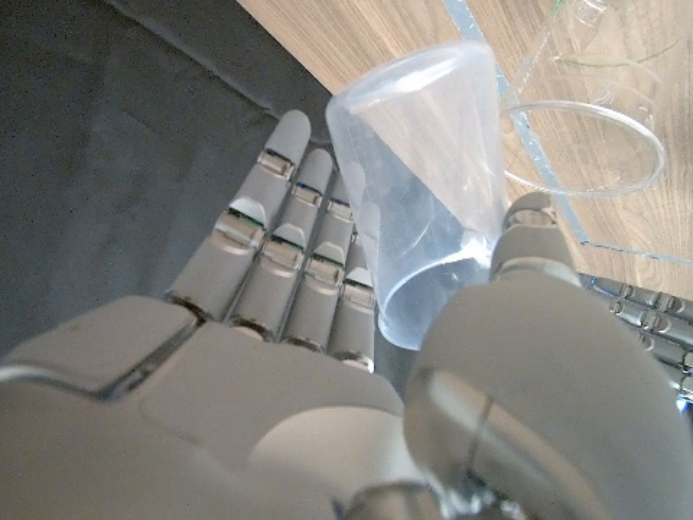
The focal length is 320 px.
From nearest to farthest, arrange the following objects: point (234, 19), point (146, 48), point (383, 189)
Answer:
point (383, 189) → point (146, 48) → point (234, 19)

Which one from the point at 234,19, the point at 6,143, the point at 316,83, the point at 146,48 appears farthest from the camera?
the point at 316,83

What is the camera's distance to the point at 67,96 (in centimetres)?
34.9

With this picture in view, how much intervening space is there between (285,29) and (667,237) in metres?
0.59

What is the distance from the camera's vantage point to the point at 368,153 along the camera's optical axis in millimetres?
104

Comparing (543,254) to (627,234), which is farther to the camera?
(627,234)

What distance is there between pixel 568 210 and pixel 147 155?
2.043ft

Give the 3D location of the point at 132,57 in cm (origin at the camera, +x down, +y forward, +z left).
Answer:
(-21.5, 37.2, 24.7)

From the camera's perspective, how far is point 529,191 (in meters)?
0.53

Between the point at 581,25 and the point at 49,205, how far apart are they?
1.762ft

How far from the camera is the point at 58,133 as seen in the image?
1.154ft

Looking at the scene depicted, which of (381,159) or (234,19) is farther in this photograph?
(234,19)

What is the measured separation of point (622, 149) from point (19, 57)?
2.061 ft

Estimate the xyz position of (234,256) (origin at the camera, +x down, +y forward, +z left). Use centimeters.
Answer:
(-0.1, 9.8, 3.4)

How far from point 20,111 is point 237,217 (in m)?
0.40

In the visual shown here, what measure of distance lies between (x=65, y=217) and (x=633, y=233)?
782mm

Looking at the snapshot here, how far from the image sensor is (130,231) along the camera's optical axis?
41.1 centimetres

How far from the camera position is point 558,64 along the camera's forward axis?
29.0 centimetres

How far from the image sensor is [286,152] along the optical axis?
12.6 centimetres

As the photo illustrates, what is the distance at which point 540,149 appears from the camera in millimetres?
414

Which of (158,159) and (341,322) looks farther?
(158,159)

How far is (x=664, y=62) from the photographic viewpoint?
24.9 cm

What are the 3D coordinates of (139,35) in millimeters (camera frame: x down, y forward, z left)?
(-237, 371, 238)
